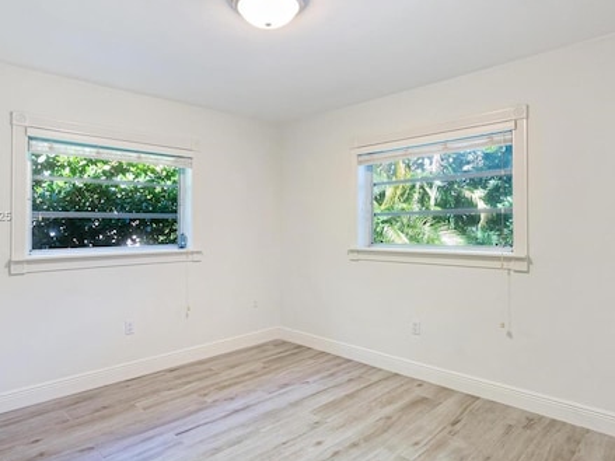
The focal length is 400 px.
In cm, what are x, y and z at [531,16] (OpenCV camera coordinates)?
(127, -122, 231)

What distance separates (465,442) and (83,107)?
366 cm

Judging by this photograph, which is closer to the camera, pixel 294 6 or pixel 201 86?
pixel 294 6

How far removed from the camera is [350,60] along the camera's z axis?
2.85 m

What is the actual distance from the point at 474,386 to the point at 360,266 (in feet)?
4.45

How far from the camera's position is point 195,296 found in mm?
3878

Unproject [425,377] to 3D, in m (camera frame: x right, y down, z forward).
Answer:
(0.98, 1.23, 3.47)

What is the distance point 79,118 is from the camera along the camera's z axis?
3078mm

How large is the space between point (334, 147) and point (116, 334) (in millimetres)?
2706

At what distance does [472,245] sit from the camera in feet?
10.9

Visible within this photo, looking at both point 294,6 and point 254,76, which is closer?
point 294,6

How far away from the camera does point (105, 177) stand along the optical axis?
3.34 m

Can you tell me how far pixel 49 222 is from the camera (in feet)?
10.00

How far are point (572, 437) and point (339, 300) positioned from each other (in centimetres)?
207

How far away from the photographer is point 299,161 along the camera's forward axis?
448 cm

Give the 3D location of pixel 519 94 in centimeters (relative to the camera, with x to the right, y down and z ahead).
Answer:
(152, -99, 295)

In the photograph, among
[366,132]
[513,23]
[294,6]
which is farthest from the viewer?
[366,132]

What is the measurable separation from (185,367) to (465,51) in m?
3.46

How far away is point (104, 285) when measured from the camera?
3244mm

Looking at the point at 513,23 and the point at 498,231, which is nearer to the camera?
the point at 513,23

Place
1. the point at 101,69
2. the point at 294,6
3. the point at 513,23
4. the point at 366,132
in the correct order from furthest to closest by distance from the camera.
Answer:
the point at 366,132 → the point at 101,69 → the point at 513,23 → the point at 294,6

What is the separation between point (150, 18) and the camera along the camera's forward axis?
2.17 meters

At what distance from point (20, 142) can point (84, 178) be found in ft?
1.80
